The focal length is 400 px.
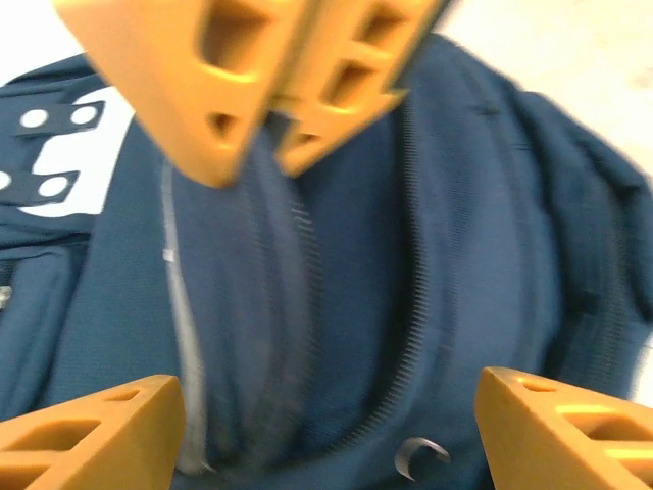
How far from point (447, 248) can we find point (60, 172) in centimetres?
22.6

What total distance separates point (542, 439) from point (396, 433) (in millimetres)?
57

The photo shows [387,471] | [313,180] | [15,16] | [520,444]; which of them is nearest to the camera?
[520,444]

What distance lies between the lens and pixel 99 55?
0.062 meters

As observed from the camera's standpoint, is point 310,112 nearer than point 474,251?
Yes

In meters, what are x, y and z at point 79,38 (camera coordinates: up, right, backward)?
(0.032, -0.039, -0.063)

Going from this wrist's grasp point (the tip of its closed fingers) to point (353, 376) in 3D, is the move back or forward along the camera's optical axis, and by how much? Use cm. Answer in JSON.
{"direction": "forward", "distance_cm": 3.0}

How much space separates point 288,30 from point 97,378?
0.468 ft

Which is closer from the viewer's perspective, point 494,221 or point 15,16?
point 494,221

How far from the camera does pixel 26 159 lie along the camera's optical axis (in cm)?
24.5

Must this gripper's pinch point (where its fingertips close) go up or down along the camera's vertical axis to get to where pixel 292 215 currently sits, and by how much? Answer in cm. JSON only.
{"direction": "up", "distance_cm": 3.9}

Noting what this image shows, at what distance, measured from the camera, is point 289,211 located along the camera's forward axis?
0.248 ft

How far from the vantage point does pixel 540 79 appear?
0.940 feet

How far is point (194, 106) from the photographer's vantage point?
62 millimetres

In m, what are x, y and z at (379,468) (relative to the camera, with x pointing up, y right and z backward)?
(-0.067, 0.017, -0.117)

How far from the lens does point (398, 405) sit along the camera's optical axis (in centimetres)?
11.5

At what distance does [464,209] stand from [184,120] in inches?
4.32

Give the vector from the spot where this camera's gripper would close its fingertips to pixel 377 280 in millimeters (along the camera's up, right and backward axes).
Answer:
(21, 18, -46)

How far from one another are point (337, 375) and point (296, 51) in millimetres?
92

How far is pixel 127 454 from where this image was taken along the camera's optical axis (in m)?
0.070

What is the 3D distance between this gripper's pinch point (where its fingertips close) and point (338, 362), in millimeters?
32

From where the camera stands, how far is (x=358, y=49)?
0.072 metres

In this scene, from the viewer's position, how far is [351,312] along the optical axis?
134 mm

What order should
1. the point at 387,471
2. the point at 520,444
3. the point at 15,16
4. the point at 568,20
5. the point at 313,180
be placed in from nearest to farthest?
1. the point at 520,444
2. the point at 387,471
3. the point at 313,180
4. the point at 568,20
5. the point at 15,16

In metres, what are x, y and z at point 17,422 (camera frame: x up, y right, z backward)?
(-0.032, -0.054, -0.070)
